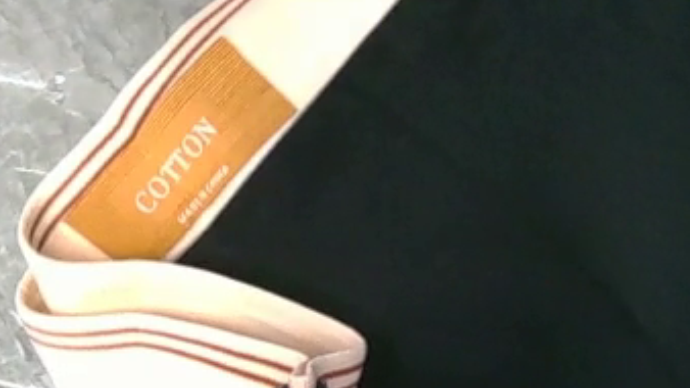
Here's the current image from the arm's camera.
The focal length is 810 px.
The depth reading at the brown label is 18.5cm.
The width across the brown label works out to 2.3cm.
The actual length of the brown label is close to 5.5cm.
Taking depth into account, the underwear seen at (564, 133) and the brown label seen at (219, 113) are 8.1cm apart.
